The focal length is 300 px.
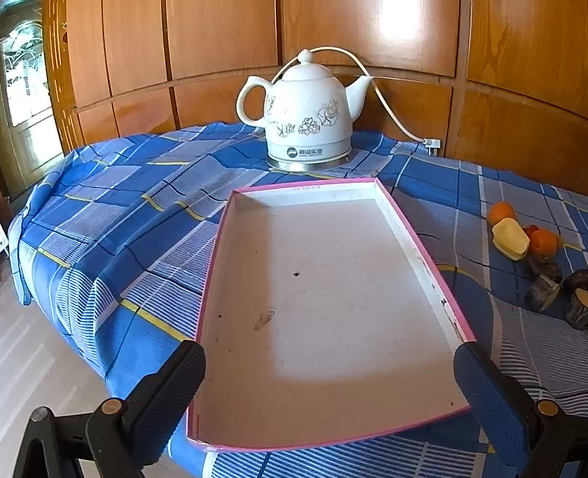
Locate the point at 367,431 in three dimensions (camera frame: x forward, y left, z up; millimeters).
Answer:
(151, -42, -118)

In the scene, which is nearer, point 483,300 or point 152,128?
point 483,300

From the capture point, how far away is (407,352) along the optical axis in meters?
0.195

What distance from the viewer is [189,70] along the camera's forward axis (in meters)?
0.699

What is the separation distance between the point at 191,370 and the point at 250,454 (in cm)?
11.8

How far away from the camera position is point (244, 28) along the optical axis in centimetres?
57.3

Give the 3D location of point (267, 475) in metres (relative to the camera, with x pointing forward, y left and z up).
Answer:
(0.149, 0.022, -0.152)

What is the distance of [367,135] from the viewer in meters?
0.590

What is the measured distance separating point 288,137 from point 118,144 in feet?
1.999

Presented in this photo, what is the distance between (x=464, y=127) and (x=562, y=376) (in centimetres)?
49.5

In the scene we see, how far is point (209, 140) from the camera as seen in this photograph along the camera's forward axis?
0.681 meters

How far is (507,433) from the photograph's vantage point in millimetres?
52

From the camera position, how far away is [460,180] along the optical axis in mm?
426

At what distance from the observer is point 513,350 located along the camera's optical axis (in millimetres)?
164

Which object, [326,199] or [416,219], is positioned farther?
[326,199]

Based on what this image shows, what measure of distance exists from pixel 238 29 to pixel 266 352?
0.703m

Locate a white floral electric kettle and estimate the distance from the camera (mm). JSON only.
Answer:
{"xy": [307, 118], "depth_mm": 426}
